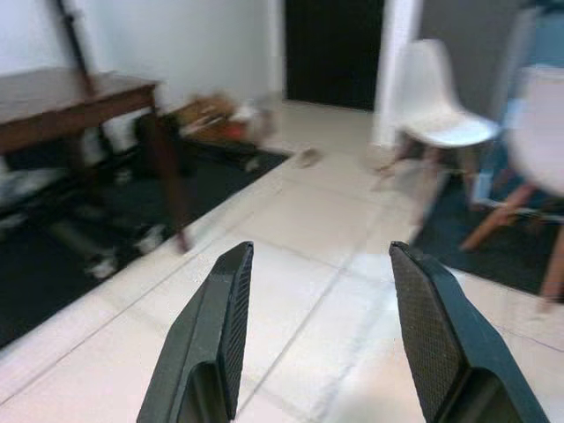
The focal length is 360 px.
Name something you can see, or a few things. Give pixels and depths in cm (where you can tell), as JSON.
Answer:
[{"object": "brown wooden table", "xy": [62, 100], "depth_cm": 92.2}, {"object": "dark rug", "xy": [53, 265]}]

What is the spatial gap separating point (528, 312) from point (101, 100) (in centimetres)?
136.5

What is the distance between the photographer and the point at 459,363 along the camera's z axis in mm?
66

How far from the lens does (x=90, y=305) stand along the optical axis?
44.89 inches

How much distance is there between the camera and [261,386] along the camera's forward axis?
0.90m

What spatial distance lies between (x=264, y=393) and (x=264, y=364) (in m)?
0.08

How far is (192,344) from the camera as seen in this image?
6.9 centimetres

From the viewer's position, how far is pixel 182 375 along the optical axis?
6.5 cm

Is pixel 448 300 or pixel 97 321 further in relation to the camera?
pixel 97 321

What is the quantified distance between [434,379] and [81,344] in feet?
3.84

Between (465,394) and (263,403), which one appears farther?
(263,403)

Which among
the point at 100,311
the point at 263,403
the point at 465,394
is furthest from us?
the point at 100,311

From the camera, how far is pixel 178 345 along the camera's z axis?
0.07 m

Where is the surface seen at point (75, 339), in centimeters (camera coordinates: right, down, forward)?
(-59.7, 38.6, 102.3)

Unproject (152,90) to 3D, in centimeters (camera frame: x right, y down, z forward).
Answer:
(-38.5, -34.2, 105.6)

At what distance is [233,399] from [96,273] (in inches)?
51.80

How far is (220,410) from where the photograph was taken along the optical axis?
75 mm

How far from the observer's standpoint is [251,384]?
0.90 metres
